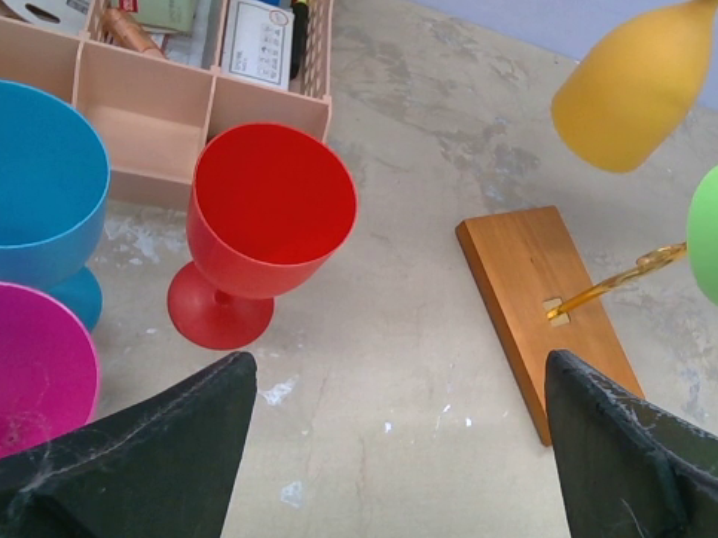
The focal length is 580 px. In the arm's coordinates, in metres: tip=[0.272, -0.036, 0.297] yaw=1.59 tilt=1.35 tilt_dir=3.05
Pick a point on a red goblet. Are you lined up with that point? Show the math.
Red goblet: at (272, 202)
Going straight down, the gripper lands at: (227, 491)
Gap right in the picture ≈ -0.013 m (measured parallel to the ground, though from here the point appears right of the landing spot)
Gap up in the picture ≈ 0.148 m
Picture right, in the arm's axes = (cos(yaw), sin(yaw)) = (cos(1.59), sin(1.59)) = (-0.019, 1.000)
Picture up, in the arm's axes = (-sin(yaw), cos(yaw)) = (-1.000, -0.019)
Move = gap right × picture right + gap up × picture up = -0.013 × (-0.019, 1.000) + 0.148 × (-1.000, -0.019) = (-0.148, -0.016) m
Target = tip + move = (0.272, -0.036) + (-0.148, -0.016) = (0.124, -0.052) m
Length of the move = √((-0.148)² + (-0.016)²) = 0.149 m
Lined up (within 0.02 m)? 0.149 ≥ 0.02, so no
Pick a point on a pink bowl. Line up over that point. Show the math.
Pink bowl: at (23, 357)
Going straight down, the gripper lands at: (227, 491)
Gap right in the picture ≈ -0.110 m
Gap up in the picture ≈ 0.036 m
Picture right, in the arm's axes = (cos(yaw), sin(yaw)) = (cos(1.59), sin(1.59)) = (-0.019, 1.000)
Picture up, in the arm's axes = (-sin(yaw), cos(yaw)) = (-1.000, -0.019)
Move = gap right × picture right + gap up × picture up = -0.110 × (-0.019, 1.000) + 0.036 × (-1.000, -0.019) = (-0.034, -0.111) m
Target = tip + move = (0.272, -0.036) + (-0.034, -0.111) = (0.238, -0.147) m
Length of the move = √((-0.034)² + (-0.111)²) = 0.116 m
Lined up to begin with (within 0.02 m)? 0.116 ≥ 0.02, so no
